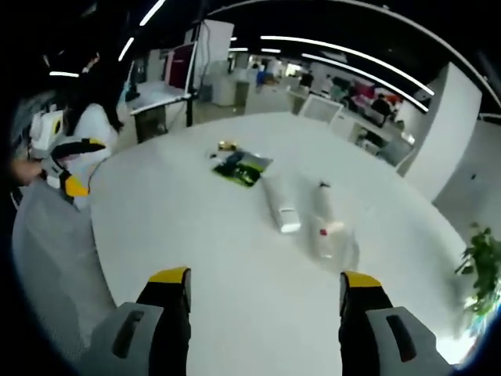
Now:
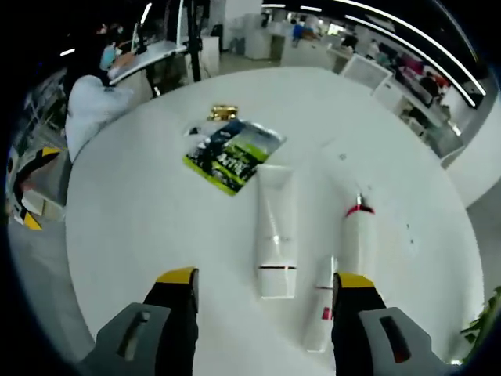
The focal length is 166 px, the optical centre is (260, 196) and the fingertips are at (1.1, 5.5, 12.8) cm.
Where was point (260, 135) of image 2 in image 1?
[256, 159]
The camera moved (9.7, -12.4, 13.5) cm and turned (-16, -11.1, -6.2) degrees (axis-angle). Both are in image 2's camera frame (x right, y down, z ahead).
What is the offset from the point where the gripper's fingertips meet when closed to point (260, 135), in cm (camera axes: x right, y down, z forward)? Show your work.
Same point in image 1: (256, 159)
Lens distortion: small
Without the rotation = (256, 159) rotated by (16, 11.1, 6.2) degrees = (297, 106)
Shift in x = 297 - 260 = 37 px
Pixels from centre = 297 - 260 = 37 px
Depth = (focal length × move right - pixels from centre × move ahead) / shift = (166 × 9.7 - 37 × 13.5) / 37 = (1610.2 - 499.5) / 37 = 1110.7 / 37 = 30.0 cm
Right of the camera ≈ -0.1 cm
Down from the camera ≈ -11.5 cm
From the fingertips = (right, down, depth) - fingertips = (-0.1, -11.5, 30.0) - (1.1, 5.5, 12.8) = (-1.2, -17.0, 17.2) cm
Between the fingers? no
